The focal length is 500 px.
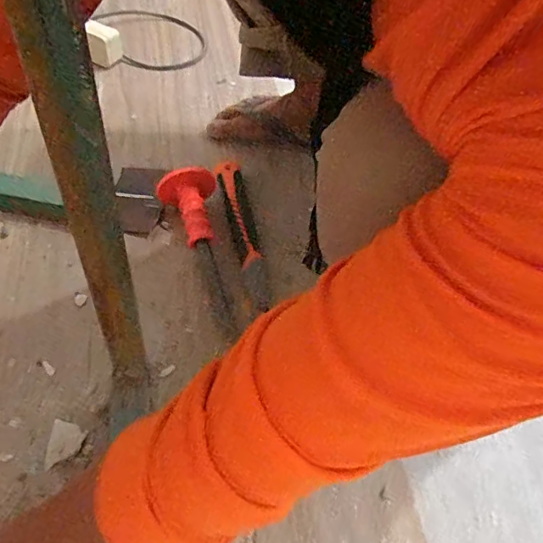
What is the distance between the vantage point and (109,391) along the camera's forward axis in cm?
51.3

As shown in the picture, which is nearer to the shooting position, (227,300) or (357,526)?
(357,526)

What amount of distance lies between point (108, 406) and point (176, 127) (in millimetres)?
470

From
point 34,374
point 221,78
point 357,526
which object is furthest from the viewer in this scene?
point 221,78

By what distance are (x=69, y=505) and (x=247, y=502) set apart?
0.882 feet

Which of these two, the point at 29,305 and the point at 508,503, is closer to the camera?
the point at 508,503

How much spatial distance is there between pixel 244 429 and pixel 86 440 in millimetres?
300

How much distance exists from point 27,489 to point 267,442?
318 millimetres

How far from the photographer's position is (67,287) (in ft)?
1.932

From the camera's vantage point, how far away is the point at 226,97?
33.63 inches

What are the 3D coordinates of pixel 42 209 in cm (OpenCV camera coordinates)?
(-30.4, -8.2, 64.7)

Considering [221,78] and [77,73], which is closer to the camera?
[77,73]

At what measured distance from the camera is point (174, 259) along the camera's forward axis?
63.2cm

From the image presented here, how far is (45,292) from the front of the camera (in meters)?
0.584

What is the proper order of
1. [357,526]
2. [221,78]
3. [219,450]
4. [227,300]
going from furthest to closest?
1. [221,78]
2. [227,300]
3. [357,526]
4. [219,450]

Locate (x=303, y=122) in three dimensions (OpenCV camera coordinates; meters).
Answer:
(0.042, -0.201, 0.677)

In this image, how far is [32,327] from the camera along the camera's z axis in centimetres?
55.6

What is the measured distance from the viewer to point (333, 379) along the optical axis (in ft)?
0.721

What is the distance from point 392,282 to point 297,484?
11.8 centimetres

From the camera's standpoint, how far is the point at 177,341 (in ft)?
1.873

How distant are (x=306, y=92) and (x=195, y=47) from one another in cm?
35.5

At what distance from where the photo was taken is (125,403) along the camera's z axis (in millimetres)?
510

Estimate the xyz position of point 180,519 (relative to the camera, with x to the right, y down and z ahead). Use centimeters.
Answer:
(-4.7, 12.6, 25.5)
